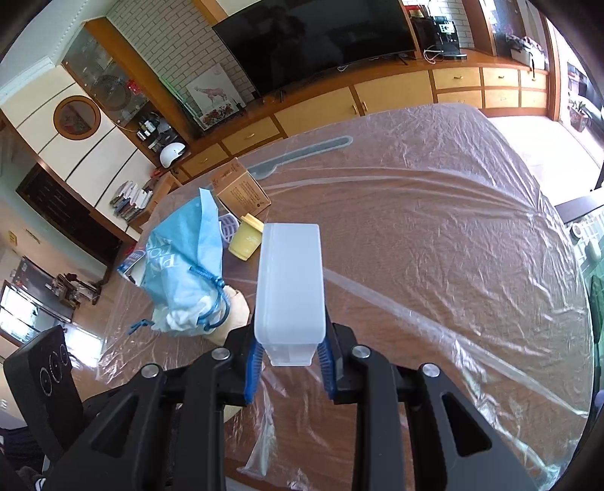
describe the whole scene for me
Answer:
A black gripper with blue fingertips holds a translucent white plastic container over a big table covered in clear plastic. A blue bag, a small cardboard box and a yellow container sit on the left part of the table. Behind it are a long wooden cabinet with pale yellow drawers, a large TV and a white brick wall.
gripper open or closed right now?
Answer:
partly open, holding something between its jaws
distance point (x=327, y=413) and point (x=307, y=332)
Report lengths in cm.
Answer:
10 cm
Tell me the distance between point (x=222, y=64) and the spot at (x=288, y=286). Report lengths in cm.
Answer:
219 cm
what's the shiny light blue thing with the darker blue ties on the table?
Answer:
a drawstring plastic bag
